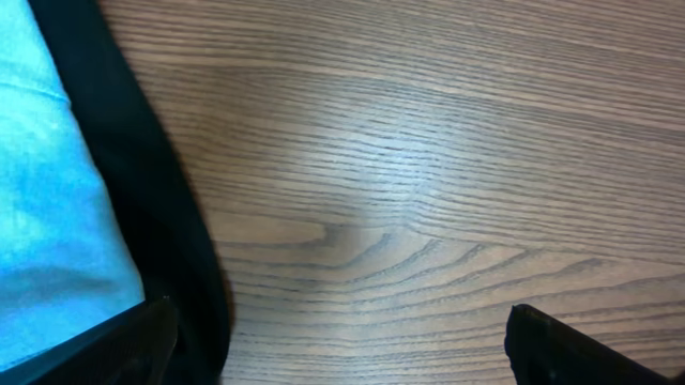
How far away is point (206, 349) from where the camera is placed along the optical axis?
184 mm

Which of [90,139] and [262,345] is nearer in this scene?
[90,139]

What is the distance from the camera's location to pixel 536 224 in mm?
224

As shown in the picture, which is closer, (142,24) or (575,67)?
(142,24)

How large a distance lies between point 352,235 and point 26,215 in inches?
6.38

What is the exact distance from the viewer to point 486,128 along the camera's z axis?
21.4cm

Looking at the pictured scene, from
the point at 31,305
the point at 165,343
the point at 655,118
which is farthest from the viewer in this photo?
the point at 655,118

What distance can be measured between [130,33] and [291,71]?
3.51 inches

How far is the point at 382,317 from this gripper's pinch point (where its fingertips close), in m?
0.133

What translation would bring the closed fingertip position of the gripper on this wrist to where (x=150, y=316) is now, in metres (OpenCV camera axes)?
(-0.046, -0.004, -0.012)

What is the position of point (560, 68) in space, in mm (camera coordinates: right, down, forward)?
(136, -78, 216)

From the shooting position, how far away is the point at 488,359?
229mm

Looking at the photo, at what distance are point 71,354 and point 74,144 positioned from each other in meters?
0.145

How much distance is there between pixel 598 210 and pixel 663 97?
0.084 meters

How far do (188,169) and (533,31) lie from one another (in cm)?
22.3

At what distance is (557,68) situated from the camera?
8.50 inches

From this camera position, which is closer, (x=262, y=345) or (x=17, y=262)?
(x=17, y=262)

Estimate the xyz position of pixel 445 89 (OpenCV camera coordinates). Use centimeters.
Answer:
(6.1, -6.3, 20.9)

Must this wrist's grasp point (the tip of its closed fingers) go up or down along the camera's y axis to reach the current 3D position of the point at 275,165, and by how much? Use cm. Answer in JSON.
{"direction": "up", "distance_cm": 5.0}

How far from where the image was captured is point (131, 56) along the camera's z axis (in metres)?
0.189

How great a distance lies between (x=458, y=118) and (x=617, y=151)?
0.365 ft

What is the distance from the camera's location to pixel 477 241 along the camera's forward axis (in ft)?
0.724

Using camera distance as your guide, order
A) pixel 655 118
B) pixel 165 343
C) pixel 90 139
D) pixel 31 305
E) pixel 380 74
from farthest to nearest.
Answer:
pixel 655 118 > pixel 380 74 > pixel 90 139 > pixel 31 305 > pixel 165 343

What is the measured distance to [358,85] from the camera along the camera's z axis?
0.668 ft

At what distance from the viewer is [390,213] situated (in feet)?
0.698

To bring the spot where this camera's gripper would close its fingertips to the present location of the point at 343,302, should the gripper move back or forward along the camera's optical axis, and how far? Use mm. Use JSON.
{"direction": "forward", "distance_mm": 120}

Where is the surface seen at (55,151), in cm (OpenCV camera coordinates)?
(-13.8, -2.0, 16.4)
